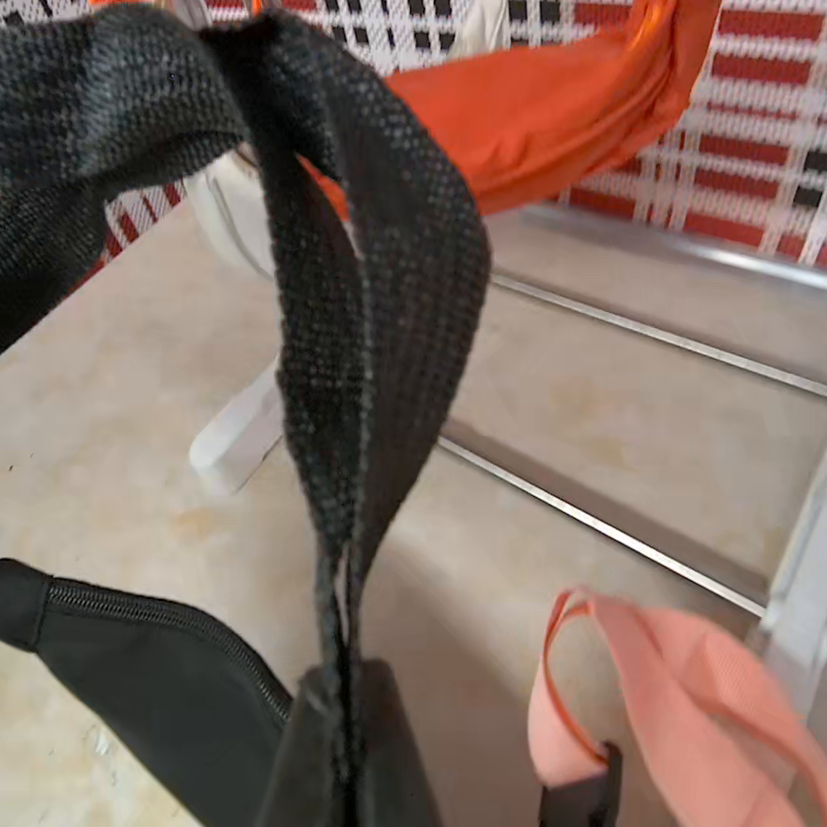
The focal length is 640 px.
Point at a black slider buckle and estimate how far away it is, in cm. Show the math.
Location: (579, 809)
Endpoints: (539, 808), (614, 825)
Apparent span = sqrt((614 - 539)^2 + (825 - 808)^2) = 77 px
Physical span: about 3.4 cm
Depth = focal length * physical span / apparent span = 640 * 3.4 / 77 = 28.3 cm
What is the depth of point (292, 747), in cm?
7.7
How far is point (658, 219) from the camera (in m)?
0.639
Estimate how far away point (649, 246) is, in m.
0.602
